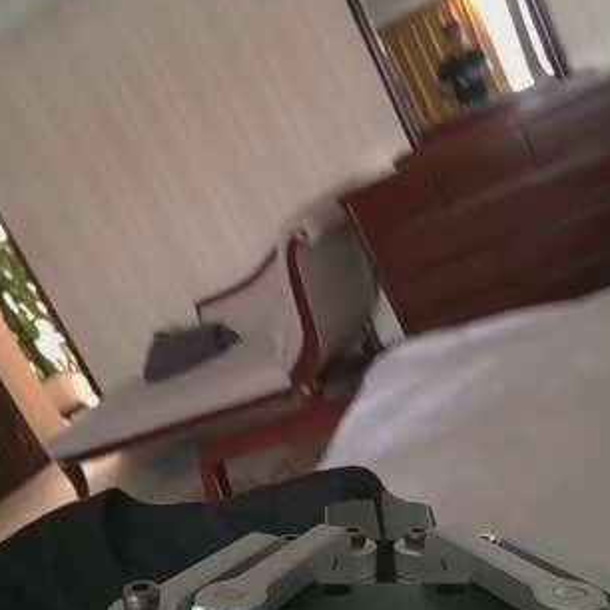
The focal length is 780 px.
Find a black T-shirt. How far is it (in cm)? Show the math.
Location: (461, 70)
Edge pixels: (463, 52), (463, 104)
Size in pixels = 104 - 52 = 52 px
Physical size ~ 20.2 cm
Distance = focal length * physical size / size in pixels = 780 * 20.2 / 52 = 303.0 cm
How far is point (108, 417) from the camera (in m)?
3.724
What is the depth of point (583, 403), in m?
1.032
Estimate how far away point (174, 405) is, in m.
3.477
